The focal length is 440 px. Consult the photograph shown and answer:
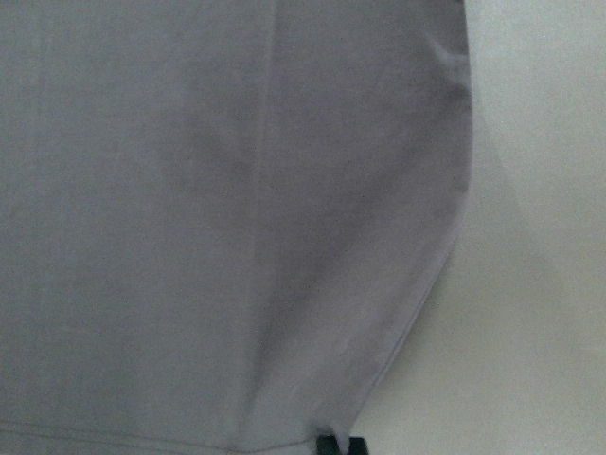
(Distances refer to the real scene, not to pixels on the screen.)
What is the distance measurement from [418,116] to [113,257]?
207 mm

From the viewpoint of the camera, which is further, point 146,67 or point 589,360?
point 146,67

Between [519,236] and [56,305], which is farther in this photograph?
[56,305]

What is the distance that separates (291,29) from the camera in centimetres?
26.3

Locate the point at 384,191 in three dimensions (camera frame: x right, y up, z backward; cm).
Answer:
(4.6, 1.9, -24.8)

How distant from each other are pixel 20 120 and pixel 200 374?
22.0 cm

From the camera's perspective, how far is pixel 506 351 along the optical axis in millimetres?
232

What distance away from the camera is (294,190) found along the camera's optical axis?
0.845ft

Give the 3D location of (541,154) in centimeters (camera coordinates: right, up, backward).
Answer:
(12.7, 3.8, -23.5)

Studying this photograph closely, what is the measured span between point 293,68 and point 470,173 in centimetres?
11.9

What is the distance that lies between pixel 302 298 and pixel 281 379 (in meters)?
0.046

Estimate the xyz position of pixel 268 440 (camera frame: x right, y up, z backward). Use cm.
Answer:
(-1.9, -11.5, -23.6)

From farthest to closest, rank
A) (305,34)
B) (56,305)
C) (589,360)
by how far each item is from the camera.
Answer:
(56,305) > (305,34) > (589,360)

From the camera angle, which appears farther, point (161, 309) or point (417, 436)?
point (161, 309)

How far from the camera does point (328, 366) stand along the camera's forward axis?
0.236 m

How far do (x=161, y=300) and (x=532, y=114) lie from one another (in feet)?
0.786

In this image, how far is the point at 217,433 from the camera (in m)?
0.250

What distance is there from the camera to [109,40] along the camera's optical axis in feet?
0.968

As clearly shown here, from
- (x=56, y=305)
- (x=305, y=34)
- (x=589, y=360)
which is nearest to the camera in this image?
(x=589, y=360)

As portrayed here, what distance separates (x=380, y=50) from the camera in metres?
0.255

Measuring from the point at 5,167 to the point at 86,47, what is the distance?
10.2 cm

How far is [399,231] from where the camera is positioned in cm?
24.5

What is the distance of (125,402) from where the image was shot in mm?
266
